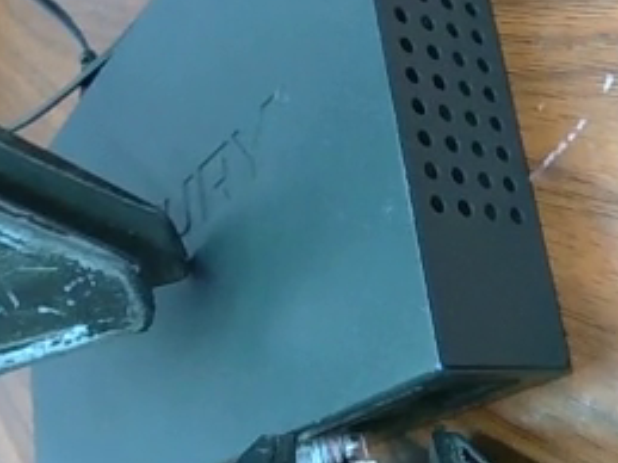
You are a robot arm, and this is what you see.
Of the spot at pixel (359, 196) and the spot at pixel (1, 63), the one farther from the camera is the spot at pixel (1, 63).
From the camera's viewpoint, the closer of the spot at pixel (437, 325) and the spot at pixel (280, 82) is the spot at pixel (437, 325).
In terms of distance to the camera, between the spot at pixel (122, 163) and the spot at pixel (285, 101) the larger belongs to the spot at pixel (122, 163).
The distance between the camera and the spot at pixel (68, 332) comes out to 0.158 m.
